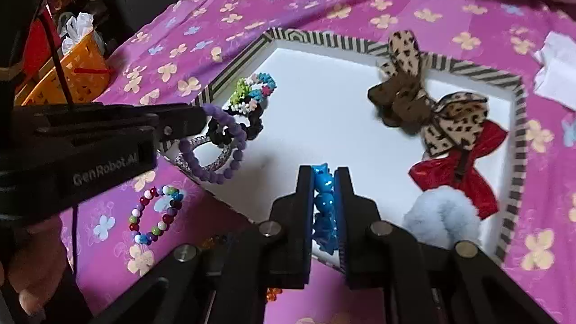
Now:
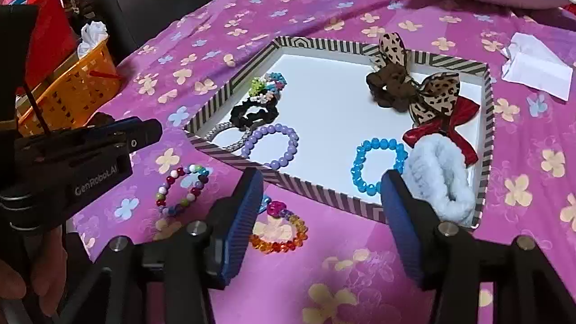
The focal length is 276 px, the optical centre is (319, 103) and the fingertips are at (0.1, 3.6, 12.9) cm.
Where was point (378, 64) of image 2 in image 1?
[386, 69]
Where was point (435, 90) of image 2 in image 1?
[455, 114]
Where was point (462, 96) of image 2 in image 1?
[487, 120]
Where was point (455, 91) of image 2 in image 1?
[481, 120]
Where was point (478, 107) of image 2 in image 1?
[505, 134]
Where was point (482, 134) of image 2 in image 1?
[507, 172]
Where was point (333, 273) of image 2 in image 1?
out of view
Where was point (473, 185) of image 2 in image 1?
[488, 243]
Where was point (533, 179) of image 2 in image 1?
[559, 234]
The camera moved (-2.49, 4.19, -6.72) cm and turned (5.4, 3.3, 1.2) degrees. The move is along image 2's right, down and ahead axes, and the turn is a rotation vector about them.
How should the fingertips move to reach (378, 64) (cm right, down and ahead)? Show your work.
Match in image 1: (386, 69)
Lens distortion: small
With the camera's turn undone = (386, 69) rotated by (-5.4, -3.3, -1.2) degrees = (369, 94)
Shift in y = 94 - 64 = 30 px
Pixels from centre = 94 - 103 = -9 px
Depth = (focal length · move down - pixels from centre · move ahead) / shift = (276 · 4.19 - (-9) · (-6.72)) / 30 = (1156.44 - 60.48) / 30 = 1095.96 / 30 = 36.5 cm
Right of the camera ≈ 8.1 cm
Down from the camera ≈ -5.3 cm
Offset = (right, down, depth) - fingertips = (8.1, -5.3, 36.5) - (0.1, 3.6, 12.9) = (8.0, -8.9, 23.6) cm
If I closed now, would that point be between the fingertips? no
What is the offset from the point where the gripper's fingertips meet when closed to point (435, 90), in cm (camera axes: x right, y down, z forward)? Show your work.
Match in image 1: (455, 114)
Lens distortion: noticeable, but triangulation still works here
With the camera's turn undone = (455, 114) rotated by (-5.4, -3.3, -1.2) degrees = (437, 137)
Shift in y = 137 - 90 = 47 px
Pixels from centre = 137 - 103 = 34 px
Depth = (focal length · move down - pixels from centre · move ahead) / shift = (276 · 4.19 - 34 · (-6.72)) / 47 = (1156.44 - (-228.48)) / 47 = 1384.92 / 47 = 29.5 cm
Right of the camera ≈ 13.4 cm
Down from the camera ≈ -1.5 cm
Offset = (right, down, depth) - fingertips = (13.4, -1.5, 29.5) - (0.1, 3.6, 12.9) = (13.3, -5.1, 16.6) cm
If I closed now, would that point be between the fingertips? no
